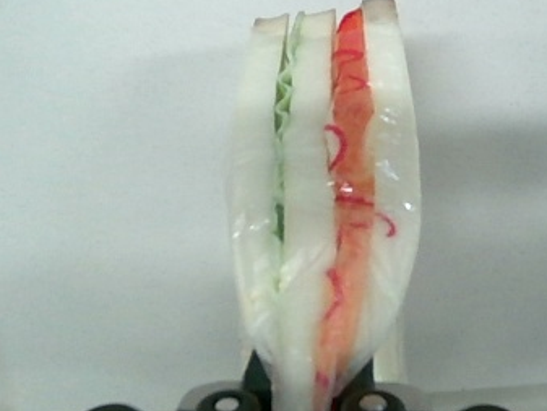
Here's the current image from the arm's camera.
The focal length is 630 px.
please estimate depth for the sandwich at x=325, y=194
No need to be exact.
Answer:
0.15m.
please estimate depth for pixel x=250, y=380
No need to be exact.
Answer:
0.13m.
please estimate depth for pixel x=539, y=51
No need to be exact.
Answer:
0.26m.
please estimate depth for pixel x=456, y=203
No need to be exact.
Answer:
0.28m.
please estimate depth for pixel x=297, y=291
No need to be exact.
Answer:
0.14m.
